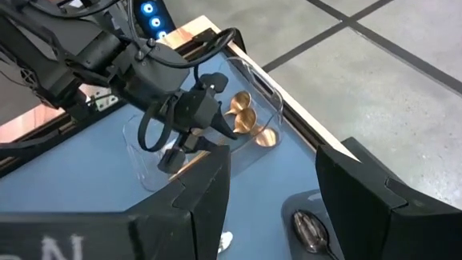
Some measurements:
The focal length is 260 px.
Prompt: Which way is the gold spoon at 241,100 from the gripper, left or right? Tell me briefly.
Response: Easy: left.

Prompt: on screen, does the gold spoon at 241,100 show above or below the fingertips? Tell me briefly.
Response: The gold spoon at 241,100 appears above the fingertips in the photo.

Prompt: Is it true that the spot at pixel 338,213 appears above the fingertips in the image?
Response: No.

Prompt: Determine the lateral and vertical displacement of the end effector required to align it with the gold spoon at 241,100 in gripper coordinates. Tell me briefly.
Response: It's 3.9 cm to the left and 10.8 cm down.

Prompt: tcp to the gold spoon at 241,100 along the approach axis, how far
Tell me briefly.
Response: The gold spoon at 241,100: 41.8 cm.

